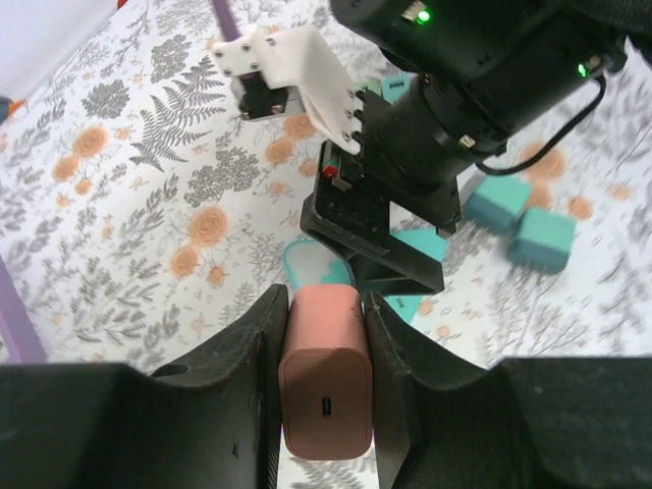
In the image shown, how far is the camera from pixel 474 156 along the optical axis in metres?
0.210

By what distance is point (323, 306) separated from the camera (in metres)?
0.124

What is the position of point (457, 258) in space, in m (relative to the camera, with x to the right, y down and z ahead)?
(0.120, 0.011, 0.352)

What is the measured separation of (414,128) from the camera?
8.28 inches

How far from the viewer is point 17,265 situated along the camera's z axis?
0.421 metres

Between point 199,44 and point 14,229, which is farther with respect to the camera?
point 199,44

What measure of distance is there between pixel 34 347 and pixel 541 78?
453 mm

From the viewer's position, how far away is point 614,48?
16.0cm

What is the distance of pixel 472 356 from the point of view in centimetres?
32.4

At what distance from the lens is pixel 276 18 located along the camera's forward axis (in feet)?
1.582

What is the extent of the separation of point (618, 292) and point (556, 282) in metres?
0.047

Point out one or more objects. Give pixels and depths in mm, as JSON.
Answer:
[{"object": "teal triangular socket", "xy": [318, 273], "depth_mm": 319}, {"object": "pink plug", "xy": [323, 393], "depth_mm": 106}]

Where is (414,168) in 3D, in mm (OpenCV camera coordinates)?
(51, -43, 222)

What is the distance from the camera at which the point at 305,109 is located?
0.681 ft

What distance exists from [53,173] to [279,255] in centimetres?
29.4

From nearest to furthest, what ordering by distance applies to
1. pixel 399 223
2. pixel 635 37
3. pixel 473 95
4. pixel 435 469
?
1. pixel 435 469
2. pixel 635 37
3. pixel 473 95
4. pixel 399 223

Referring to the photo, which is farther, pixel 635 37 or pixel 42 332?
pixel 42 332

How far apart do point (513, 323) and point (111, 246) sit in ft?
1.284
